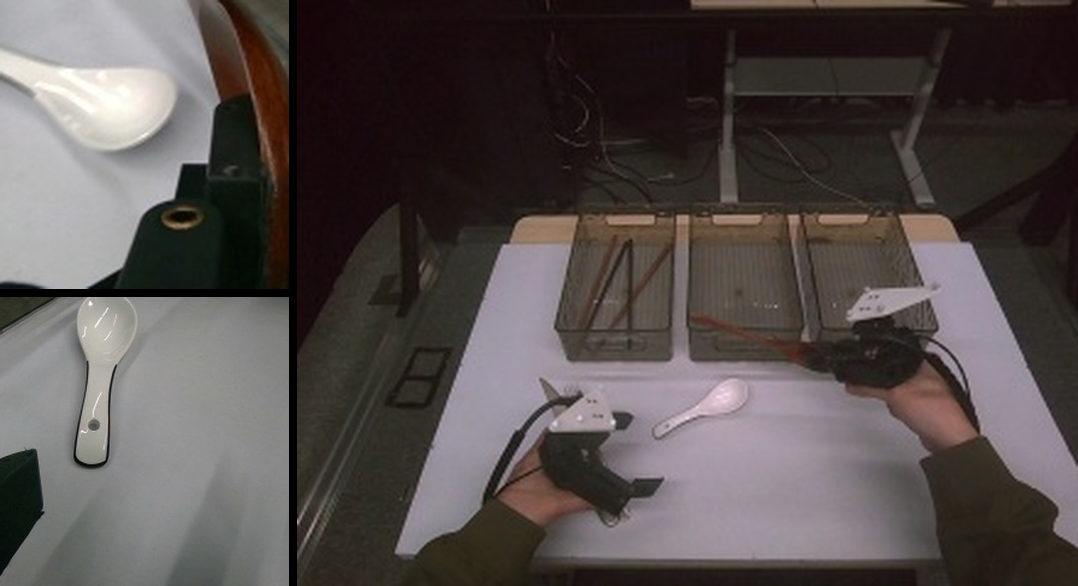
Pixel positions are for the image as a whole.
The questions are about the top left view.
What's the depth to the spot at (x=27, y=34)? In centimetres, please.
Depth: 27.2cm.
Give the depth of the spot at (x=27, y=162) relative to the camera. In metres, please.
0.232m or so.
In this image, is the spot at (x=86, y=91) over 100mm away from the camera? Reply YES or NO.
YES
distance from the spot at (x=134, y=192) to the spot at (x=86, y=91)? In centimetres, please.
Roughly 5.0cm.
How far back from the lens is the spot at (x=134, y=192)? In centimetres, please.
About 21.3cm.
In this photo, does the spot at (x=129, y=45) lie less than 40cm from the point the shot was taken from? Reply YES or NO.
YES
